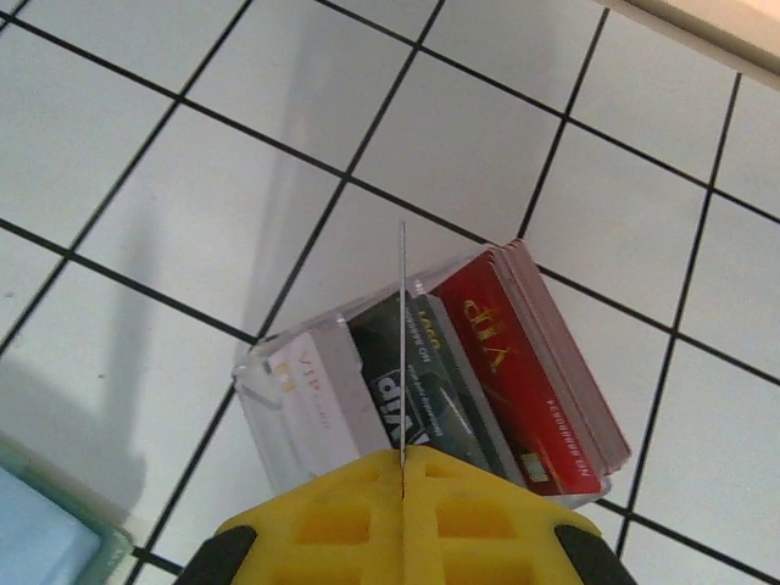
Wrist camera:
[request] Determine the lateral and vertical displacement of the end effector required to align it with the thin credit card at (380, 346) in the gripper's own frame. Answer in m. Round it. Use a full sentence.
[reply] To center the thin credit card at (380, 346) on the tool axis, the gripper moves 0.01 m to the left and 0.03 m down.
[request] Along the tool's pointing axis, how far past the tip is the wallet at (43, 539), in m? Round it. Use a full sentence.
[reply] The axial distance from the jaws to the wallet at (43, 539) is 0.06 m.
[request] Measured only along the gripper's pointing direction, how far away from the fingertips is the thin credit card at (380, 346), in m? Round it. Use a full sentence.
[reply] The remaining forward travel before the fingers are even with the thin credit card at (380, 346) is 0.09 m.
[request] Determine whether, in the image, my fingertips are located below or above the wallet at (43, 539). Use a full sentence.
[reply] In the image, the fingertips are above the wallet at (43, 539).
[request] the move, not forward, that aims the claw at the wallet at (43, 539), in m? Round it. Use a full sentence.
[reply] Lining the jaws up with the wallet at (43, 539) requires a translation of 0.14 m to the left and 0.10 m down.
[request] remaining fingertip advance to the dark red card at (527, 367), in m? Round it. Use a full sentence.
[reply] The fingertips would draw even with the dark red card at (527, 367) after a forward move of 0.07 m.
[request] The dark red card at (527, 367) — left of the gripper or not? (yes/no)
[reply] no
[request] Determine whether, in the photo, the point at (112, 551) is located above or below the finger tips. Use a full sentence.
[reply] In the photo, the point at (112, 551) is below the finger tips.
